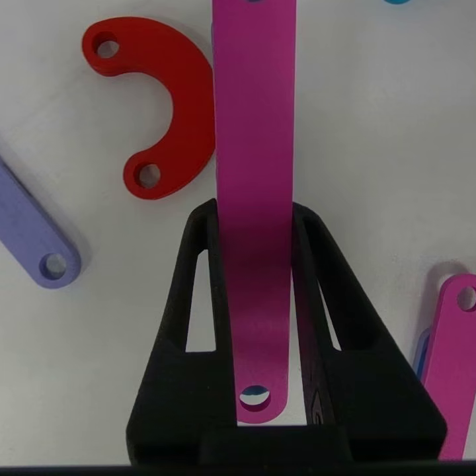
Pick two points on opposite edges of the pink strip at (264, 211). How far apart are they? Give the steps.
Real span ~ 2.0 cm
Edges: (218, 211), (291, 211)
Span in pixels = 291 - 218 = 73 px
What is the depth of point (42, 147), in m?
0.166
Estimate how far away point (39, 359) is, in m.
0.170
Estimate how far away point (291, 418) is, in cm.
17.0
